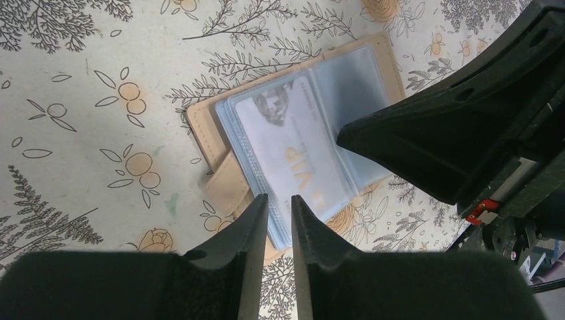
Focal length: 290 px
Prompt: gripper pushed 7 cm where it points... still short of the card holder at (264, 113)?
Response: No

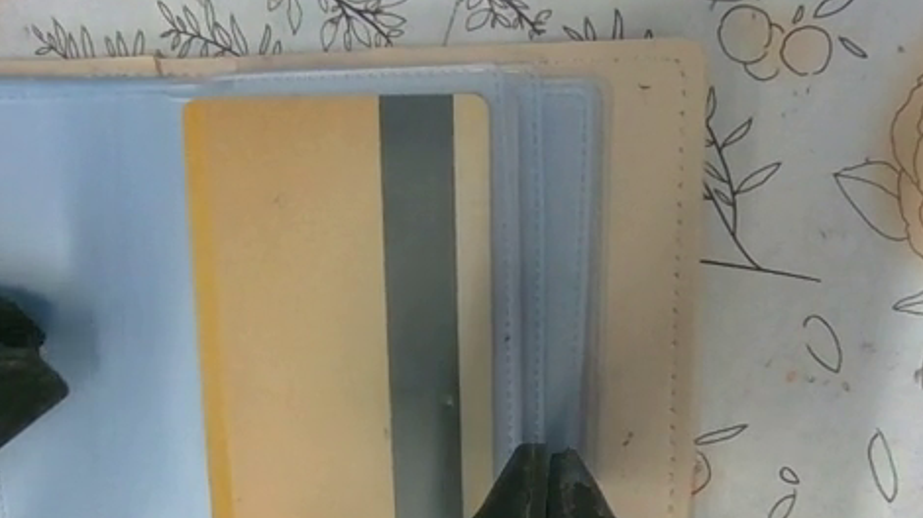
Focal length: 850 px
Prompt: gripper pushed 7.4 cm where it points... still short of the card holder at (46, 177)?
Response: No

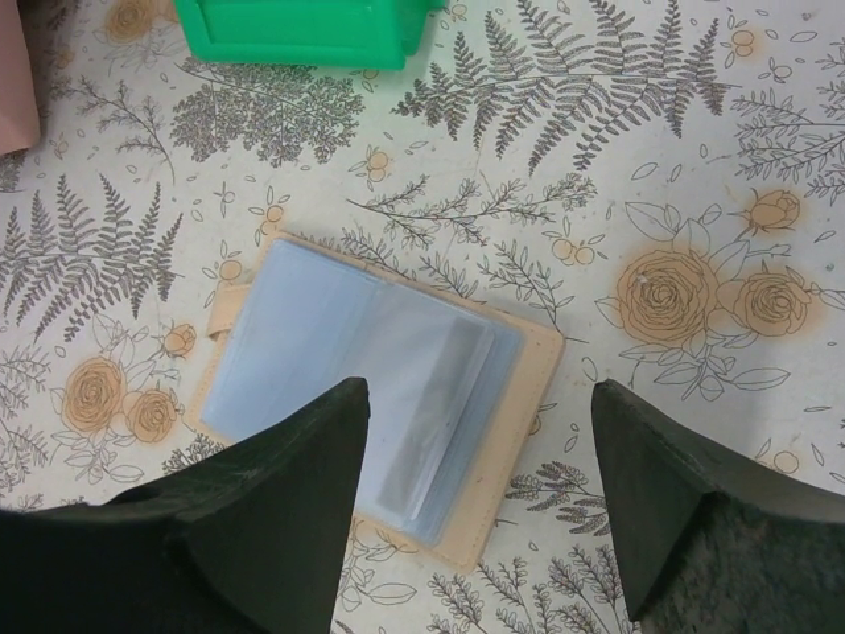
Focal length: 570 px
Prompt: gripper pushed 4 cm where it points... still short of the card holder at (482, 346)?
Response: Yes

